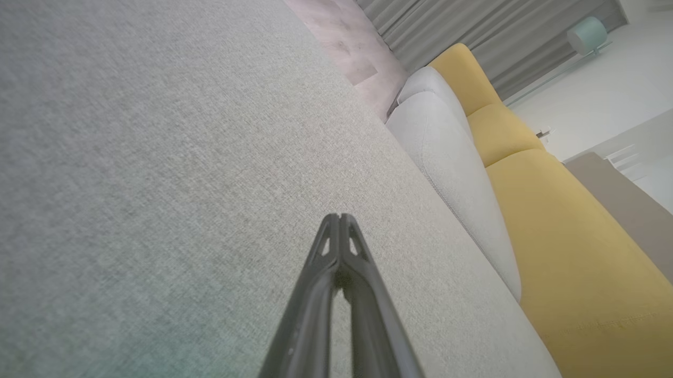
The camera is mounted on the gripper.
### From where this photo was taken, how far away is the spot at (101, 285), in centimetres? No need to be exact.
9

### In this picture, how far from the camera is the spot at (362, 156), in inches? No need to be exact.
11

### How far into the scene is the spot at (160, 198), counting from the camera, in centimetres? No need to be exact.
12

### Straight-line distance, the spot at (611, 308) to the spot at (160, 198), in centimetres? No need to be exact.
96

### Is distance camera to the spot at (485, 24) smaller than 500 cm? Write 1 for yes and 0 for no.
1

